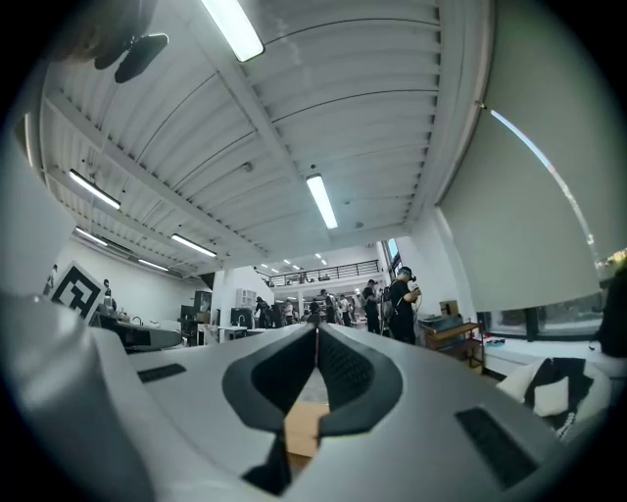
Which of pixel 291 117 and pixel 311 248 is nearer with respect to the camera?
pixel 291 117

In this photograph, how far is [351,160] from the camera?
1707 millimetres

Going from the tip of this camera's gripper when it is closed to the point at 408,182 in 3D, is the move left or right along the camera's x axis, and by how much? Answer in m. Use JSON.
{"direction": "right", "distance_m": 1.498}

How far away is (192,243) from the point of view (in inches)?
104.01

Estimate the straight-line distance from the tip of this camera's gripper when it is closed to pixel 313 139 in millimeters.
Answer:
1855

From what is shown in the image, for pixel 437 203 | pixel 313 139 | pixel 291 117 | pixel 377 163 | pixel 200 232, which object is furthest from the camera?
pixel 200 232

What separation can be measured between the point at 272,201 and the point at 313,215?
793 mm

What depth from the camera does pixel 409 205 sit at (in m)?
2.58

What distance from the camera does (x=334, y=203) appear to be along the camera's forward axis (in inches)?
97.41

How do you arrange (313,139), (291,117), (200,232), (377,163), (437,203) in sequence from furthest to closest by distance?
(200,232) > (437,203) > (377,163) > (313,139) > (291,117)

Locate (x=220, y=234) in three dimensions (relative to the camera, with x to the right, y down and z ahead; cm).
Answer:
(-193.3, -33.4, 268.2)

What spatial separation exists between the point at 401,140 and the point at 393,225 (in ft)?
6.95

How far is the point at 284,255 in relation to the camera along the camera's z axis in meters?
3.92

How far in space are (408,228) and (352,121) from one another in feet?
8.79

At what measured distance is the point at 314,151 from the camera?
5.148ft

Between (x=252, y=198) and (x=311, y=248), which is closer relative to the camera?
(x=252, y=198)

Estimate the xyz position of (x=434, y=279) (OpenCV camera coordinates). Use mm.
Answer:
(2151, 521, 2249)

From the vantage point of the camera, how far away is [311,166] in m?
1.76

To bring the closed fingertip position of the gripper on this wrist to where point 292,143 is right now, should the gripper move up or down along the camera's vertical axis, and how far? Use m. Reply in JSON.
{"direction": "up", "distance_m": 1.275}

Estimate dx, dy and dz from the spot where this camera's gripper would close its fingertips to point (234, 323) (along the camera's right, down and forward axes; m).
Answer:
(-2.354, 2.022, 3.603)

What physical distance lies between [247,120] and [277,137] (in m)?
0.37

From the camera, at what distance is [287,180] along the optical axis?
1.94 meters

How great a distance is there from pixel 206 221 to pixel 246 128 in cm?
187.0

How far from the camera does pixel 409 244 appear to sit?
10.521ft

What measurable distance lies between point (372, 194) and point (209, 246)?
402.3 cm

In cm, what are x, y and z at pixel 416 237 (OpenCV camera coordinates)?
(211.8, -28.6, 276.1)

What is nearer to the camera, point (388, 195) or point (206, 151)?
point (206, 151)
